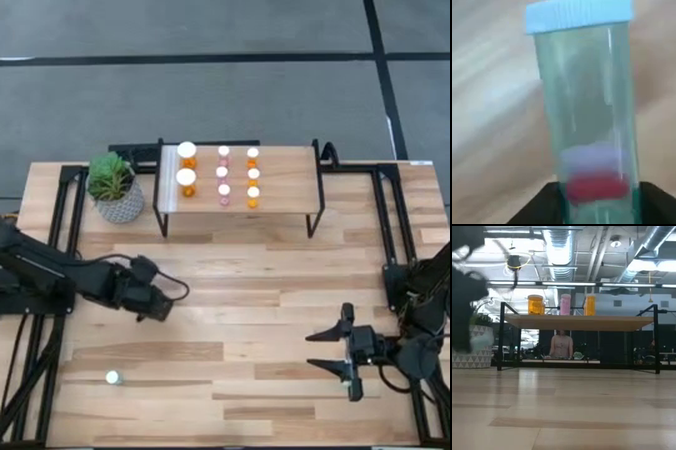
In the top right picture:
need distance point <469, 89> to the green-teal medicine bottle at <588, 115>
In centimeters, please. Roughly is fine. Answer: It's about 8 centimeters.
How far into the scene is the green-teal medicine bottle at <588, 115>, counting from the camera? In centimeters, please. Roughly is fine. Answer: I'd say 9 centimeters.
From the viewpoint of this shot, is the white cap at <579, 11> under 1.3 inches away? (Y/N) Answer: N
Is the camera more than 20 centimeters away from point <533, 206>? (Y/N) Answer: N
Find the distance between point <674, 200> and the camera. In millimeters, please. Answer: Close to 88 millimeters.
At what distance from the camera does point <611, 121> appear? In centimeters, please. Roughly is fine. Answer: Somewhere near 9 centimeters.
